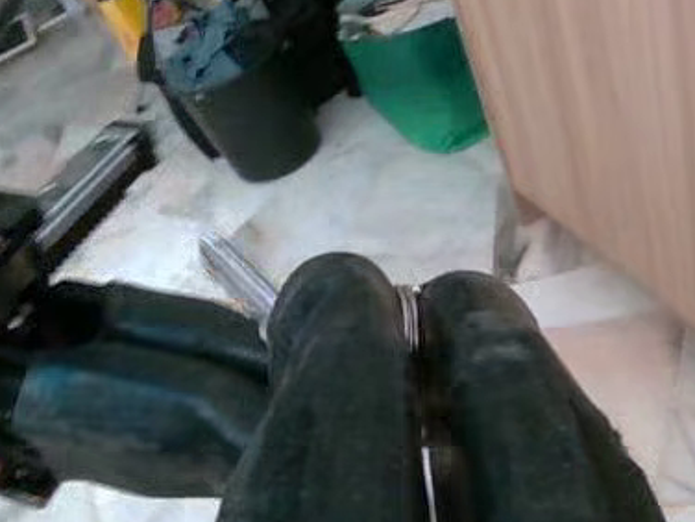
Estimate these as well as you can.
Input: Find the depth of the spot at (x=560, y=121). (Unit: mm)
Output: Roughly 982 mm
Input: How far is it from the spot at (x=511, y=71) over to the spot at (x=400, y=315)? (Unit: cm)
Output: Roughly 102.4 cm
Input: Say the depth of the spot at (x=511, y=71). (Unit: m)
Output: Roughly 1.043 m
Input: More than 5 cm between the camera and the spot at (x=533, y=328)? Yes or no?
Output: Yes
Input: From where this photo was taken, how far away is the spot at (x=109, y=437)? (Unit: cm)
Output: Roughly 12.9 cm
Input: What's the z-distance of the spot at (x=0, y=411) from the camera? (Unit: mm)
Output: Roughly 133 mm
